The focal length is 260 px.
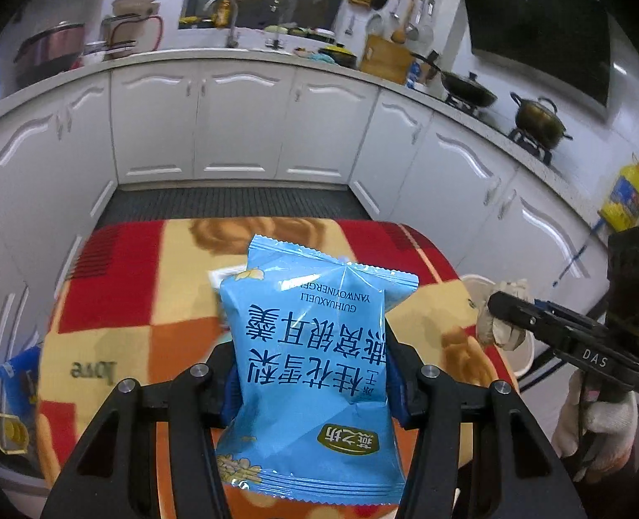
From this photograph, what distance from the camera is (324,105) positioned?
115.1cm

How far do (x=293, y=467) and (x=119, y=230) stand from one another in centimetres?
36.8

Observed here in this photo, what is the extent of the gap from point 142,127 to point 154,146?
130 mm

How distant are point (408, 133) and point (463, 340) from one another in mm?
1005

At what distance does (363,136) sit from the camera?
4.421ft

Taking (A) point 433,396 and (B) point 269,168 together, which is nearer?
(A) point 433,396

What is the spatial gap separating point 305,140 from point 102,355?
52.65 inches

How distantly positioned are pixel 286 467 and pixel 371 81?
1450 millimetres

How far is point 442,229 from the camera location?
901 millimetres

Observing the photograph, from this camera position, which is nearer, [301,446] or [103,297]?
[301,446]

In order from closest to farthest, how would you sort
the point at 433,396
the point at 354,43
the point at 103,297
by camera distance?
the point at 433,396, the point at 103,297, the point at 354,43

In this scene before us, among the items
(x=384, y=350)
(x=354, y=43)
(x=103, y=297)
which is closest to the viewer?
(x=384, y=350)

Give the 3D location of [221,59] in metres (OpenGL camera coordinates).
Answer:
(-0.429, 0.897, -0.826)

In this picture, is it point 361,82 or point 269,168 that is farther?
point 269,168

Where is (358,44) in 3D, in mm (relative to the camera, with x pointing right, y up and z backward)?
(265, 1430, -1248)

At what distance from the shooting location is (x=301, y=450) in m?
0.073

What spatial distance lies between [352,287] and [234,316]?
0.145 feet

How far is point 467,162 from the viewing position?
2.449 feet

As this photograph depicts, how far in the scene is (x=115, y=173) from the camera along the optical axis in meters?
0.994

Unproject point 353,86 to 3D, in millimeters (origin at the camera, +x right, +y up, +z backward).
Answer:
(183, 896, -1106)

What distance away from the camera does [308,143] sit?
1298mm

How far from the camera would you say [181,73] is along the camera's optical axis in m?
0.803

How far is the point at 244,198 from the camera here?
1.304 metres
